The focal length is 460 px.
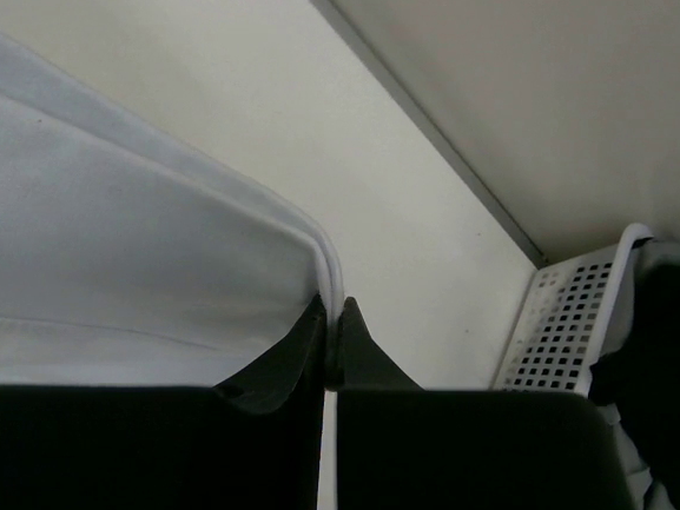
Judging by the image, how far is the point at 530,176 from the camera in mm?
410

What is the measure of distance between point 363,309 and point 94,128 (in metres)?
0.21

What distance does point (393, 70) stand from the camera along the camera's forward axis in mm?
378

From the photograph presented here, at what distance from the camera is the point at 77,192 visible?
0.674ft

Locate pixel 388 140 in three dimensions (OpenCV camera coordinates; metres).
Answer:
(0.039, -0.091, 0.368)

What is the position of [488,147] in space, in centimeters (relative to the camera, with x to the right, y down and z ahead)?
(13.3, -9.6, 40.8)

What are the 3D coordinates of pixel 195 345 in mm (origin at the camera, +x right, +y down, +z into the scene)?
(-75, 47, 242)

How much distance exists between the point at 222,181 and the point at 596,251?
1.165 feet

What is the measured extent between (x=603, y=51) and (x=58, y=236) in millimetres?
321

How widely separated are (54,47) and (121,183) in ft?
0.30

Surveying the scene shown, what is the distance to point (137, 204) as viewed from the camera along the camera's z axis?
212mm

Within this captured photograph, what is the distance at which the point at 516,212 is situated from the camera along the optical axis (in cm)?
46.8

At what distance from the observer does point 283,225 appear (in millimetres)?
219

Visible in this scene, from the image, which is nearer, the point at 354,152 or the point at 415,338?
the point at 354,152

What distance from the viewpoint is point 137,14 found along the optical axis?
0.849ft

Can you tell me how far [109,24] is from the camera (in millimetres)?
250

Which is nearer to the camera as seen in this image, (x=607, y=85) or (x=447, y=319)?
(x=607, y=85)

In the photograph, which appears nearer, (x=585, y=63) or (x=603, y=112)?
(x=585, y=63)

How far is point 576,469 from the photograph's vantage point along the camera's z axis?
0.03 meters

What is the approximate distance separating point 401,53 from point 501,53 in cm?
8.1

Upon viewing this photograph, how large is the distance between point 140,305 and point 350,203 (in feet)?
0.56

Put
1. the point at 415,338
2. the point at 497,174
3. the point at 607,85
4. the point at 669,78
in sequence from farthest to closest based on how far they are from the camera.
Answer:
the point at 497,174 → the point at 415,338 → the point at 607,85 → the point at 669,78

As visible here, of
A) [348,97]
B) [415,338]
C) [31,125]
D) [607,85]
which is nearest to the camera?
[31,125]
